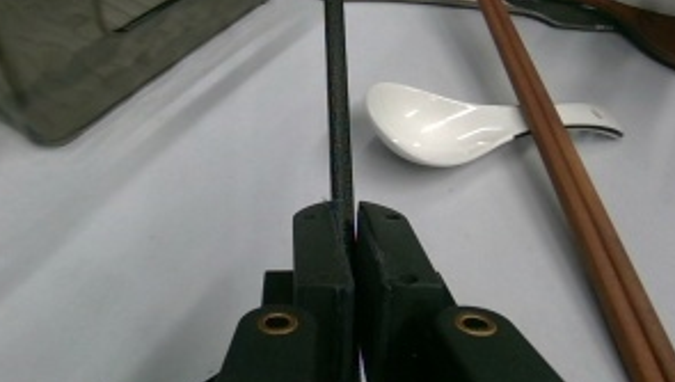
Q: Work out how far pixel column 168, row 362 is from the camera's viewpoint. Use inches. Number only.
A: 5.5
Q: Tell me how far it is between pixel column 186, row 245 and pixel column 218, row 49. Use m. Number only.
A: 0.108
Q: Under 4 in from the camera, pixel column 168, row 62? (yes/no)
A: no
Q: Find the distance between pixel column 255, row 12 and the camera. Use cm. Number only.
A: 25.4
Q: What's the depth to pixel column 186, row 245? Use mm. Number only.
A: 165
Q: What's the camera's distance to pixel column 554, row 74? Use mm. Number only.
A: 268
